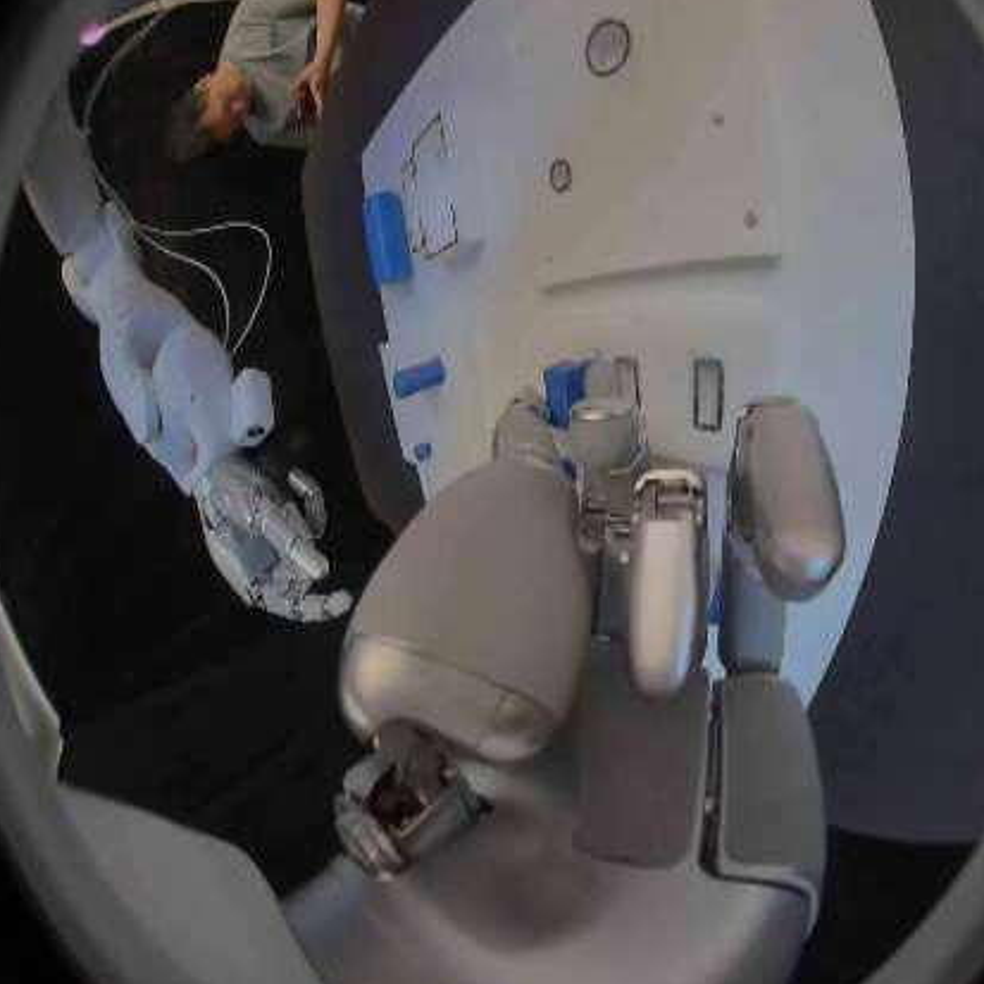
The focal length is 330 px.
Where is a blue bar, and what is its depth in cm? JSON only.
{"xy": [384, 222], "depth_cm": 20.7}
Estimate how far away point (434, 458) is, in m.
0.283
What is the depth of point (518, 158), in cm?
14.0
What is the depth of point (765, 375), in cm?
10.3
